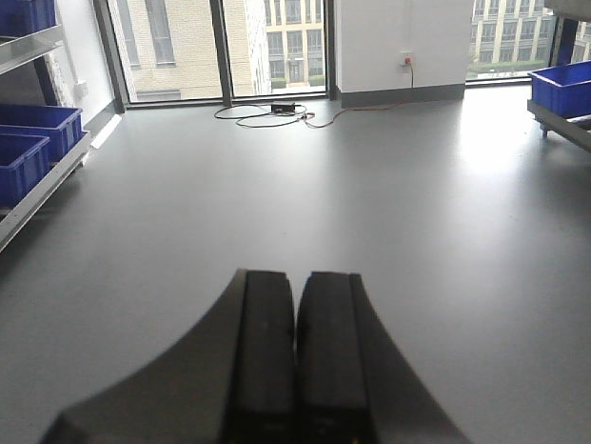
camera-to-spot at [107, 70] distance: 11 feet
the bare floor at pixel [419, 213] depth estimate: 6 feet
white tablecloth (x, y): not in the image
